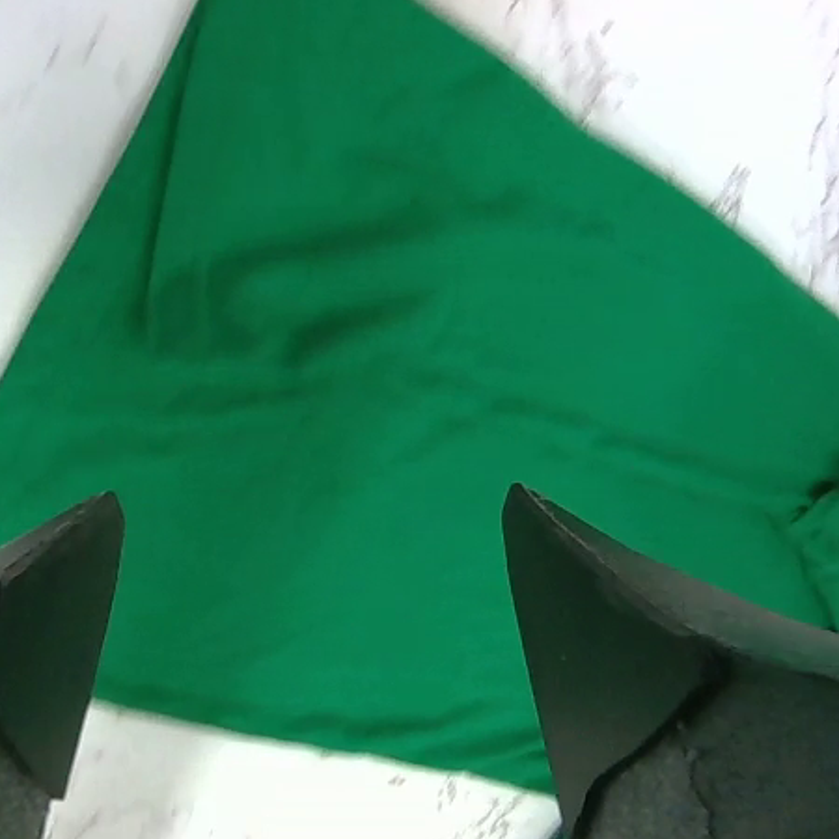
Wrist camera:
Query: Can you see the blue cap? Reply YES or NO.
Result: NO
